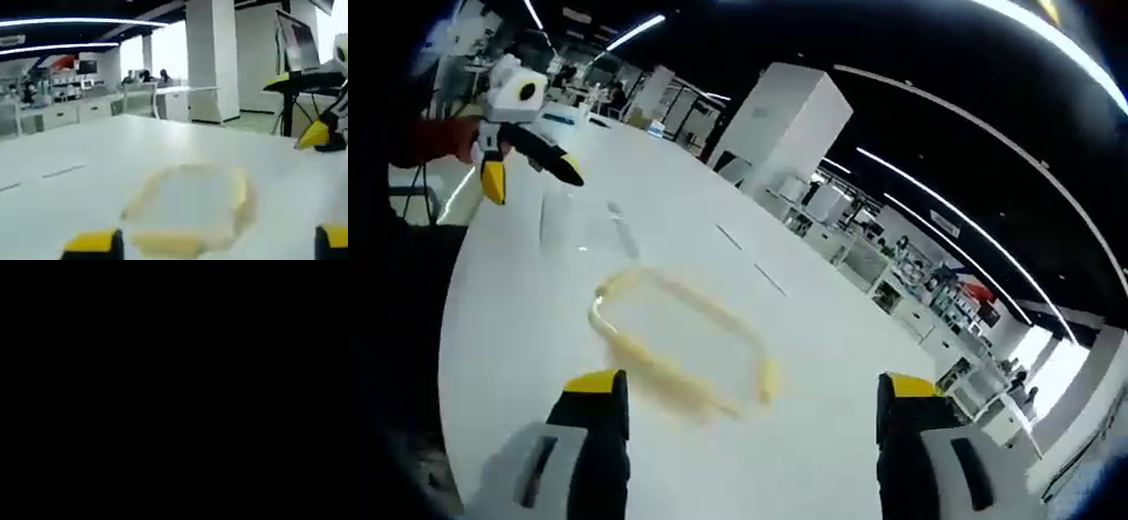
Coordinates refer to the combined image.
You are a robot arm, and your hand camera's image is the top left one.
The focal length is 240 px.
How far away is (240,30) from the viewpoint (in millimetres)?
4762

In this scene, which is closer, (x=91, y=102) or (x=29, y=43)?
(x=91, y=102)

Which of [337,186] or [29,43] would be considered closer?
[337,186]

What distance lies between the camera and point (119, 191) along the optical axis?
15.22 inches

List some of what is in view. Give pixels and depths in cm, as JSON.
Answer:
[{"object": "storage box", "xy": [189, 210], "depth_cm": 31.0}]

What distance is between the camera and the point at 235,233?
24.9cm

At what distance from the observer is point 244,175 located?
39.8 cm

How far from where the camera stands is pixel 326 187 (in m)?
0.30

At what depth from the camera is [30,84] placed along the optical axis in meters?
4.81

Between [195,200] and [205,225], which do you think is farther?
[195,200]

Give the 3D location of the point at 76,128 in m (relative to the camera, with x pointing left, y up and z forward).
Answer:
(0.447, 0.003, 0.994)

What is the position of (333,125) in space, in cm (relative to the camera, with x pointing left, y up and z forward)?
(-20.2, 0.5, 24.9)

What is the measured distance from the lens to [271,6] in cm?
415.2

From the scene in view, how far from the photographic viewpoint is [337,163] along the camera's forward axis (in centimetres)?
37.8

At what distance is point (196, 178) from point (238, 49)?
5040mm

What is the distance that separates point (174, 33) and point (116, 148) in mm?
5546

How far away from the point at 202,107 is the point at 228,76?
2.742 feet

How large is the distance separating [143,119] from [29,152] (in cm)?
55.3
